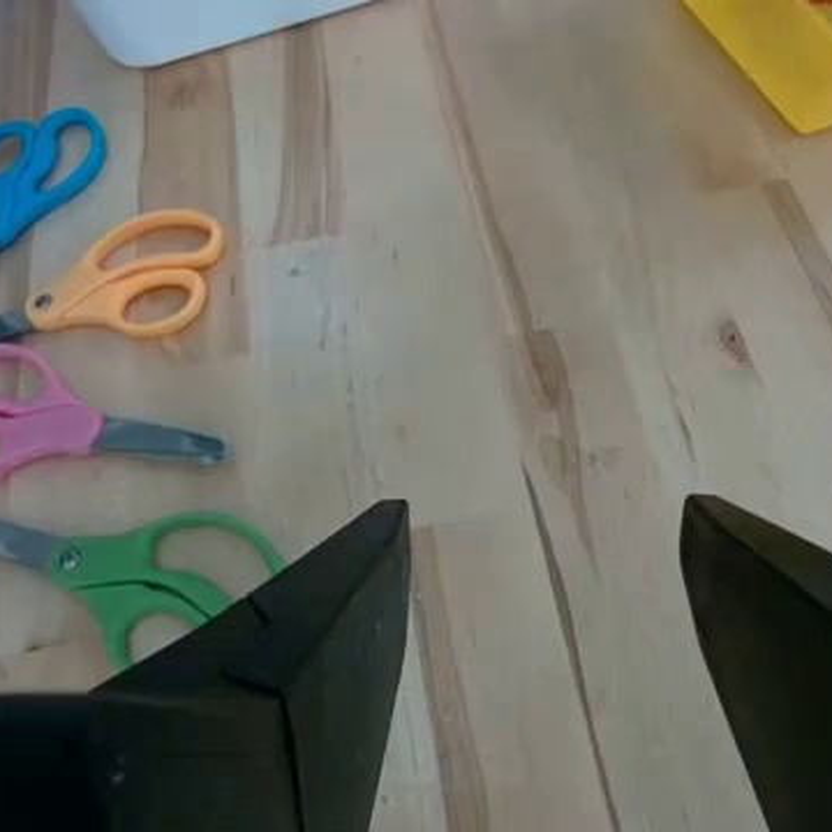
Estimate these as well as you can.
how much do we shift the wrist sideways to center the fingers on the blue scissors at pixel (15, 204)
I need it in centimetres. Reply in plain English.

Roughly 20.8 centimeters to the left for the blue scissors at pixel (15, 204).

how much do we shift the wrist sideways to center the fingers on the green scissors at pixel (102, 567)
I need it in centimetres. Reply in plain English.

Roughly 13.4 centimeters to the left for the green scissors at pixel (102, 567).

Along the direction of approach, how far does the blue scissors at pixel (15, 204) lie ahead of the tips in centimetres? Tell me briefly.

Around 22.3 centimeters to go.

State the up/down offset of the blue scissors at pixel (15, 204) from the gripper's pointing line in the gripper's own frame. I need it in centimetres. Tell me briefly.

Offset is 2.7 centimeters up.

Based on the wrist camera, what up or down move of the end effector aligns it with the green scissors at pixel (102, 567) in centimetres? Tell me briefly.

About 7.4 centimeters down.

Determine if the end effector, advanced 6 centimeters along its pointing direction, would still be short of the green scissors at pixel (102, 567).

Yes.

